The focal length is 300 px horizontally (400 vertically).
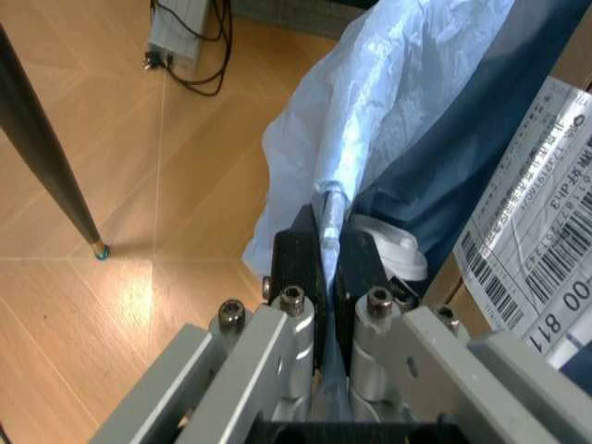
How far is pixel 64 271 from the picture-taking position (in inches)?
28.45

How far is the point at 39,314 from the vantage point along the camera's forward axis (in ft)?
2.275

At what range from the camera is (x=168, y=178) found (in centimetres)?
82.8

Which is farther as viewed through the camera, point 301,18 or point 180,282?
point 301,18

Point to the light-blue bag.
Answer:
[389, 103]

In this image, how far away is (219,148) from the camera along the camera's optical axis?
0.881 m

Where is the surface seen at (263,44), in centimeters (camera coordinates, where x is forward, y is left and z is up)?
(98.3, 10.3, 44.7)

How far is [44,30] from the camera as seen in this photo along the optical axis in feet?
2.671

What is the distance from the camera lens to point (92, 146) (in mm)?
792

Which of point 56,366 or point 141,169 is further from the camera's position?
point 141,169

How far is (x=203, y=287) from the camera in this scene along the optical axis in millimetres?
799

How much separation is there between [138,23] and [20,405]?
2.608 ft

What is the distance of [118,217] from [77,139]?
0.195 m

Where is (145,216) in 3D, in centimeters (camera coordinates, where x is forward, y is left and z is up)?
(79.5, 39.6, 1.8)

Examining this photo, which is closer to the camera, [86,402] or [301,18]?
[86,402]

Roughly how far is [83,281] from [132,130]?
32.2 cm

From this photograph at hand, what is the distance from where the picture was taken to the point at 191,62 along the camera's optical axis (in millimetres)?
885

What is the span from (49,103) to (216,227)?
499mm
